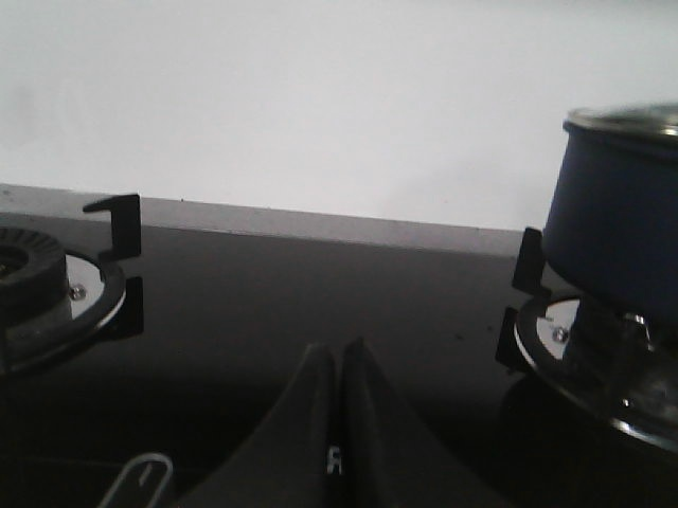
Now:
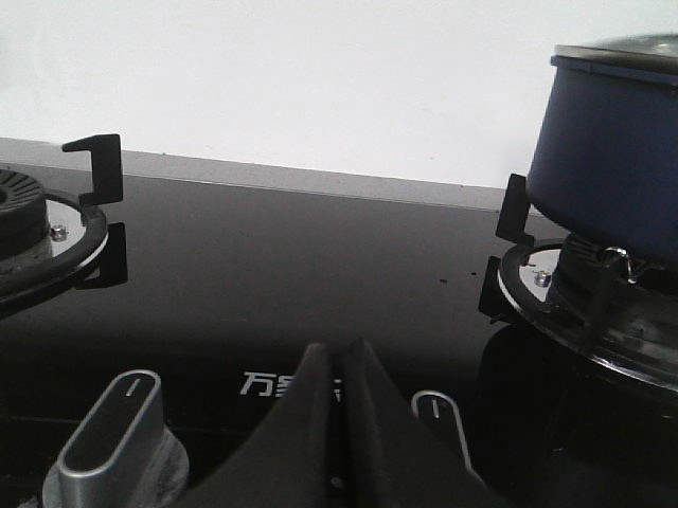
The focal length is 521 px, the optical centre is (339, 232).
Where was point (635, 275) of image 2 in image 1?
[655, 341]
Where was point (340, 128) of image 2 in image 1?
[354, 173]
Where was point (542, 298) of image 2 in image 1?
[560, 356]
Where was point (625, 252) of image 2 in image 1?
[643, 320]
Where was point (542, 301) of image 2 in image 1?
[560, 359]
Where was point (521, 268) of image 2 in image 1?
[539, 322]
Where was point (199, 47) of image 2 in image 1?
[217, 98]
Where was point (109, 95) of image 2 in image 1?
[130, 146]
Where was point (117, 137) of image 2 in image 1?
[136, 197]
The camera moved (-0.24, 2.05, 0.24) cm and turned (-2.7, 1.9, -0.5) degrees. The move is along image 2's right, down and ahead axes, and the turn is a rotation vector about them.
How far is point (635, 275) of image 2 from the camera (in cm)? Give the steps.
Same point in image 1: (655, 341)
Lens distortion: small
With the camera's turn undone = (655, 341) rotated by (2.7, -1.9, 0.5) degrees = (628, 316)
Parallax in y = 316 - 275 = 41 px
Pixels from centre = 316 - 232 = 84 px
Depth = (focal length × move down - pixels from centre × move ahead) / parallax = (521 × 2.05 - 84 × 0.24) / 41 = (1068.05 - 20.16) / 41 = 1047.89 / 41 = 25.6 cm
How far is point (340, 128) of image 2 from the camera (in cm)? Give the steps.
Same point in image 1: (354, 173)
Lens distortion: small
With the camera's turn undone = (354, 173) rotated by (2.7, -1.9, 0.5) degrees = (337, 148)
Parallax in y = 148 - 128 = 20 px
Pixels from centre = 148 - 232 = -84 px
Depth = (focal length × move down - pixels from centre × move ahead) / parallax = (521 × 2.05 - (-84) × 0.24) / 20 = (1068.05 - (-20.16)) / 20 = 1088.21 / 20 = 54.4 cm
